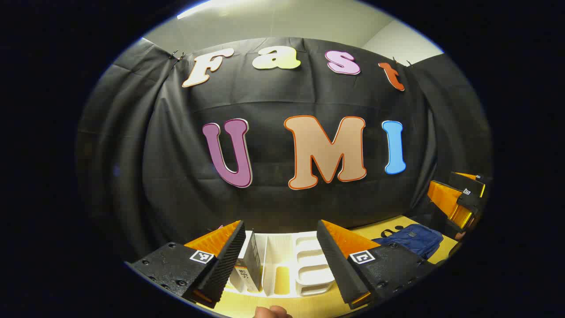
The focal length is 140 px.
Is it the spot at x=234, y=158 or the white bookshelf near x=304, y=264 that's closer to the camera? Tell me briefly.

Closer: the white bookshelf near x=304, y=264

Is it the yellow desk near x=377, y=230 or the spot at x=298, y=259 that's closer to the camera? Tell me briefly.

Closer: the spot at x=298, y=259

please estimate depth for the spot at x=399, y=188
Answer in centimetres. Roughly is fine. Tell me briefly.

It's about 56cm away.

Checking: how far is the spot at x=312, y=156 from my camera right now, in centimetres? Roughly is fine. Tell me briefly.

Roughly 53cm.

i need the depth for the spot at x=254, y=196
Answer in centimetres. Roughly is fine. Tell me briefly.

60cm, roughly.

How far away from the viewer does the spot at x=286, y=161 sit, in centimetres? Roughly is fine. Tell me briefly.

Estimated at 56cm.

